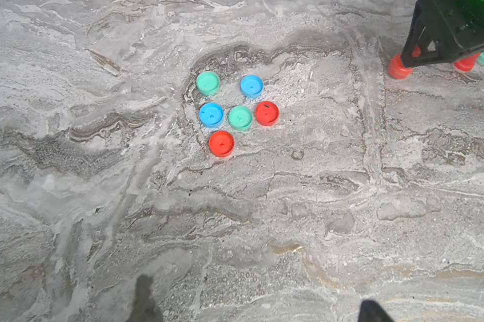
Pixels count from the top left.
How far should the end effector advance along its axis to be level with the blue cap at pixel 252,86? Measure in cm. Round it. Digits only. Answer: 30
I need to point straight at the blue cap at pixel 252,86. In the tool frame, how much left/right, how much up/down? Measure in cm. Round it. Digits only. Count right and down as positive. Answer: (-1, 4)
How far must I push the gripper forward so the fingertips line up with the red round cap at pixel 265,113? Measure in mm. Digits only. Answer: 280
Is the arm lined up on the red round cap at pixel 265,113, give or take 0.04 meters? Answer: Nope
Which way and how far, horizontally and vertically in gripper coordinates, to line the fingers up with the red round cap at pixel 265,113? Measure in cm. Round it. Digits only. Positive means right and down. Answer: (1, 7)
